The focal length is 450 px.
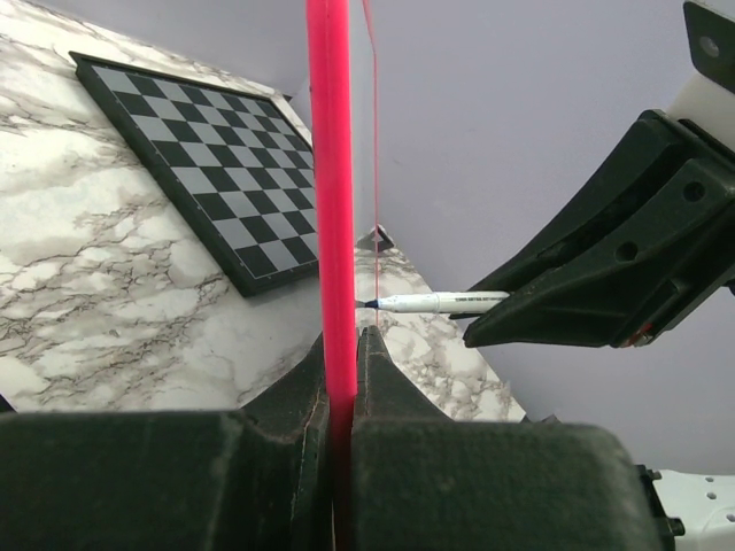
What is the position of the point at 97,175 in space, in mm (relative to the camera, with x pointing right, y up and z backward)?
(-241, 93, -393)

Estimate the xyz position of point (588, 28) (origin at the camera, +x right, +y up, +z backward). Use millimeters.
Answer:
(300, 348, -611)

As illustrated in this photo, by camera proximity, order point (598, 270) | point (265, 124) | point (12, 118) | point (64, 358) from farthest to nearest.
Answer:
point (265, 124) → point (12, 118) → point (64, 358) → point (598, 270)

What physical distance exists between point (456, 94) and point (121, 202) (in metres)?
0.531

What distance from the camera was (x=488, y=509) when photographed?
1.17 inches

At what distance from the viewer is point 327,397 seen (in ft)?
0.288

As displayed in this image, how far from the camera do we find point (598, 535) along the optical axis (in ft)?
0.094

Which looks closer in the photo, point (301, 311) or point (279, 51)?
point (301, 311)

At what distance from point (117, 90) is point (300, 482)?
524 millimetres

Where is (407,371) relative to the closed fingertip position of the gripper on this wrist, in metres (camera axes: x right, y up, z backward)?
(0.049, -0.087, -0.376)

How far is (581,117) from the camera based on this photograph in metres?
0.628

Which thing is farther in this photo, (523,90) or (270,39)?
(270,39)

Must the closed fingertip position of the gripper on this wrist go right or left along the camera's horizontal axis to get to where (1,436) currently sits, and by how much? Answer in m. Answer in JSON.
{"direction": "left", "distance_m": 0.021}

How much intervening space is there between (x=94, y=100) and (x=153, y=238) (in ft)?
0.598

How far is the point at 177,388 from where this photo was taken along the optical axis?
31.6 cm

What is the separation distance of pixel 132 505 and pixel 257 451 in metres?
0.013

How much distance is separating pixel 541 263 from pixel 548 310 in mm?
23

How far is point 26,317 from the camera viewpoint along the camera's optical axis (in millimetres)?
277

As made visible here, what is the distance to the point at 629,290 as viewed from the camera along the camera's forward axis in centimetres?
20.7

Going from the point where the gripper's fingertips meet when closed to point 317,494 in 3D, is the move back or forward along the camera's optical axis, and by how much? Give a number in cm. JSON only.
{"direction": "back", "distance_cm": 8.2}

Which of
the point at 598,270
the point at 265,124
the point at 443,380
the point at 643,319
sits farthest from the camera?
the point at 265,124

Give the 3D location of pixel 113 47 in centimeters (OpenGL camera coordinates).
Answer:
(-31.5, 28.6, -54.4)

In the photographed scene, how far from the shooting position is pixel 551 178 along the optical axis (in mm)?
657

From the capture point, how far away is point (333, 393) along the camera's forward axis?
8.9 centimetres

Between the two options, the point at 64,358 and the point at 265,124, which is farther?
the point at 265,124

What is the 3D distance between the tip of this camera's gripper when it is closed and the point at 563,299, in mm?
112

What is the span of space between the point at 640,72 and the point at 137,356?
673mm
